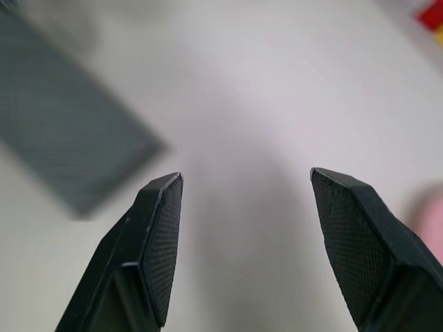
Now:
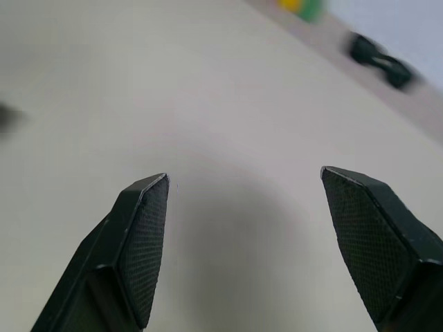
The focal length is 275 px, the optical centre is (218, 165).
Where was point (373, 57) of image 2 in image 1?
out of view
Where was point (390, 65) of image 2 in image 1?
out of view
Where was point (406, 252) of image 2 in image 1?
on the gripper
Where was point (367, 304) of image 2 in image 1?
on the gripper
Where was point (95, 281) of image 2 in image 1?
on the gripper
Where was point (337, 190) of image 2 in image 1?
on the gripper
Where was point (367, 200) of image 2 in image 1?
on the gripper
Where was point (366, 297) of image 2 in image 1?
on the gripper
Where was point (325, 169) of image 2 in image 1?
on the gripper
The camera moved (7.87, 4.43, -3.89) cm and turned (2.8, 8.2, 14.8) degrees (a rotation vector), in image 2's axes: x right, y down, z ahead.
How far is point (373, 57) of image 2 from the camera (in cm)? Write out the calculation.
In image 1: out of view, so can't triangulate
Depth ~ 47.0 cm
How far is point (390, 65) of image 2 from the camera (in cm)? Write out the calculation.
In image 1: out of view, so can't triangulate
Depth ~ 46.3 cm
